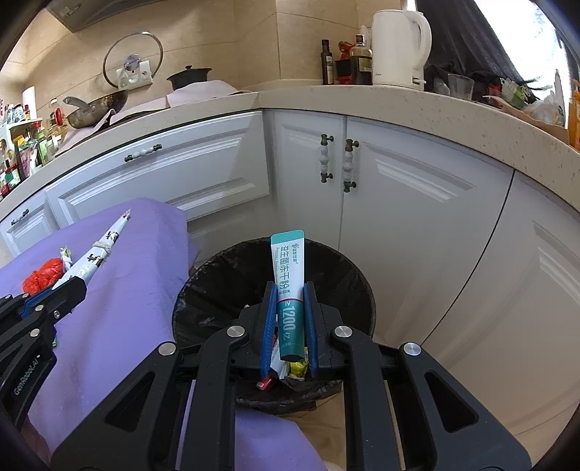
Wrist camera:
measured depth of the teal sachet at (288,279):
5.0 in.
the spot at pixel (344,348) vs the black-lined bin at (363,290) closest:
The spot at pixel (344,348).
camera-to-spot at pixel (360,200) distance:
18.5 in.
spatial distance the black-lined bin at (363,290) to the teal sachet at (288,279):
7.2 in.
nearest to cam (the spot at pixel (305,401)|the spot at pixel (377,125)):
The spot at pixel (305,401).
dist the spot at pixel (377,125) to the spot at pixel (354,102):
2.3 in.
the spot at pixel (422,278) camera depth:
14.8 in.
